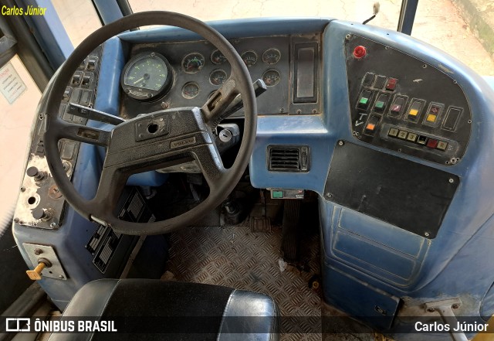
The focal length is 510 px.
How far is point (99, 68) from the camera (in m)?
1.586
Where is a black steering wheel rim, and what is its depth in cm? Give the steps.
Pixel: (56, 121)
Endpoints: (90, 219), (208, 25)
Size in pixels = sqrt((208 - 90)^2 + (219 - 25)^2) = 227 px
Physical size ≈ 52.9 cm
Distance = focal length * physical size / size in pixels = 510 * 52.9 / 227 = 118.9 cm
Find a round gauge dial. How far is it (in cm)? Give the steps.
Pixel: (147, 76)
Endpoints: (123, 89), (169, 64)
Size in pixels = sqrt((169 - 123)^2 + (89 - 64)^2) = 52 px
Physical size ≈ 16.0 cm
Distance = focal length * physical size / size in pixels = 510 * 16.0 / 52 = 156.9 cm
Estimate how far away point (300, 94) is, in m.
1.456
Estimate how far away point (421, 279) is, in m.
1.344
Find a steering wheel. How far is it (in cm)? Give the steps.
Pixel: (152, 134)
Endpoints: (59, 186), (249, 78)
Size in pixels = sqrt((249 - 59)^2 + (186 - 78)^2) = 219 px
Physical size ≈ 51.6 cm
Distance = focal length * physical size / size in pixels = 510 * 51.6 / 219 = 120.2 cm
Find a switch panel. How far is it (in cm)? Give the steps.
Pixel: (406, 104)
Endpoints: (346, 59), (465, 150)
Size in pixels = sqrt((465 - 346)^2 + (150 - 59)^2) = 150 px
Physical size ≈ 37.6 cm
Distance = focal length * physical size / size in pixels = 510 * 37.6 / 150 = 127.8 cm
